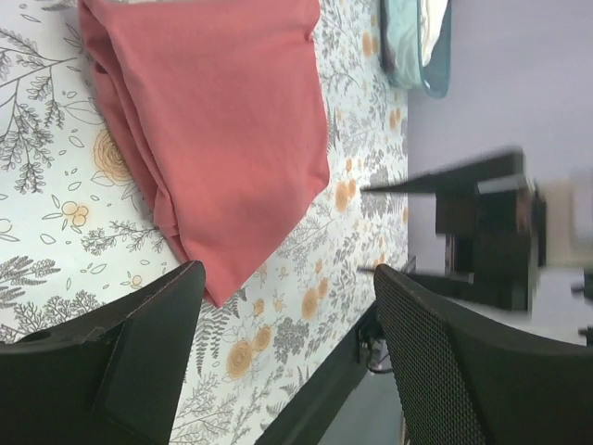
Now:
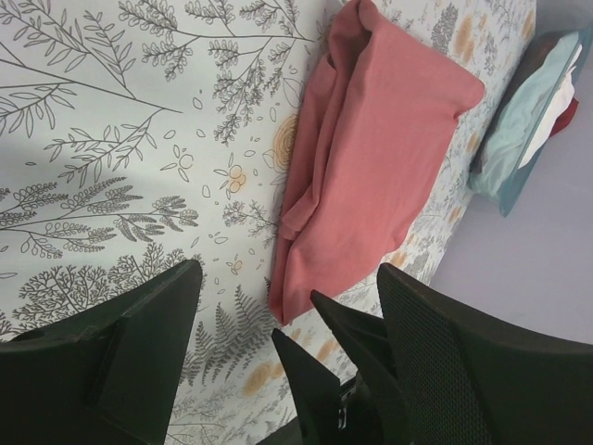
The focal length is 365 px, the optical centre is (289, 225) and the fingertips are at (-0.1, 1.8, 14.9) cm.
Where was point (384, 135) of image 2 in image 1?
[217, 99]
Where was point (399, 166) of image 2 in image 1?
[262, 115]
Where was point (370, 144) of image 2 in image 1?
[202, 115]
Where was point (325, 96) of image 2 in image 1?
[116, 101]
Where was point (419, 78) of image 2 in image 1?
[213, 32]
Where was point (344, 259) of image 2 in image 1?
[250, 223]
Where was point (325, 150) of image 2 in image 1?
[145, 146]
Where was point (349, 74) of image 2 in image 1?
[120, 71]
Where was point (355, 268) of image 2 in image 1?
[271, 224]
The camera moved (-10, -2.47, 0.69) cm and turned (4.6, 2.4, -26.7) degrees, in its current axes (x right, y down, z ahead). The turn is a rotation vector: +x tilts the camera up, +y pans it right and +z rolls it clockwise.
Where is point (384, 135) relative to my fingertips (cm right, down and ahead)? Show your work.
Match in image 1: (217, 99)
Lens distortion: small
Without the rotation = (217, 99) rotated by (-4.6, -2.4, 26.7) degrees = (260, 108)
Shift in x = 260 - 384 = -124 px
Pixels from centre = 260 - 289 = -29 px
Depth = (focal length * move right - pixels from centre * move ahead) / shift = (365 * (-10) - (-29) * 0.69) / (-124) = (-3650 - (-20.01)) / (-124) = -3629.99 / (-124) = 29.3 cm
Right of the camera = (x - centre x) * depth / focal length = (384 - 289) * 29.3 / 365 = 7.6 cm
Down from the camera = (y - centre y) * depth / focal length = (135 - 225) * 29.3 / 365 = -7.2 cm
Offset = (right, down, depth) - fingertips = (7.6, -7.2, 29.3) - (-0.1, 1.8, 14.9) = (7.7, -9.0, 14.4) cm
Is that point where the fingertips would close? no
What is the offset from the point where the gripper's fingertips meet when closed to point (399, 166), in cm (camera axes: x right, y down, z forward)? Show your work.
Match in image 1: (262, 115)
Lens distortion: small
Without the rotation = (262, 115) rotated by (-4.6, -2.4, 26.7) degrees = (293, 141)
Shift in x = 293 - 399 = -106 px
Pixels from centre = 293 - 289 = 4 px
Depth = (focal length * move right - pixels from centre * move ahead) / shift = (365 * (-10) - 4 * 0.69) / (-106) = (-3650 - 2.76) / (-106) = -3652.76 / (-106) = 34.5 cm
Right of the camera = (x - centre x) * depth / focal length = (399 - 289) * 34.5 / 365 = 10.4 cm
Down from the camera = (y - centre y) * depth / focal length = (166 - 225) * 34.5 / 365 = -5.6 cm
Offset = (right, down, depth) - fingertips = (10.4, -5.6, 34.5) - (-0.1, 1.8, 14.9) = (10.5, -7.4, 19.6) cm
Is that point where the fingertips would close? no
